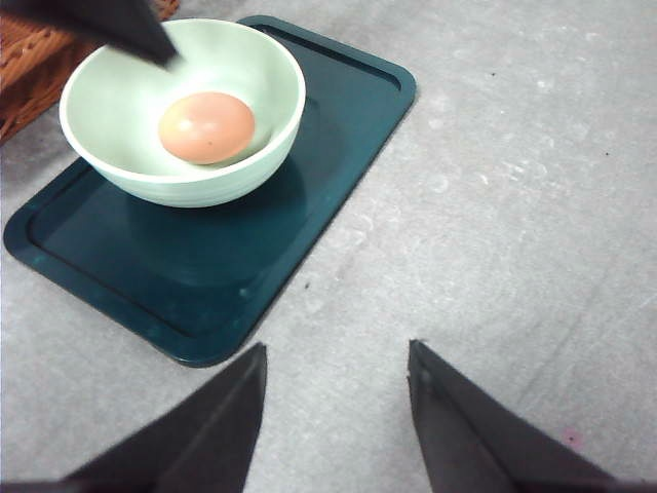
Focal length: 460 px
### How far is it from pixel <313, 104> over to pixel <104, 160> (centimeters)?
15.5 centimeters

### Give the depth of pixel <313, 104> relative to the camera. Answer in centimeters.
34.7 centimeters

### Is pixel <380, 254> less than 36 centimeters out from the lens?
yes

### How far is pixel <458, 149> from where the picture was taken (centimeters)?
33.3 centimeters

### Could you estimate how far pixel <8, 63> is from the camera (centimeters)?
26.3 centimeters

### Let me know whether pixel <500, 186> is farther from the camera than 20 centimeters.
yes

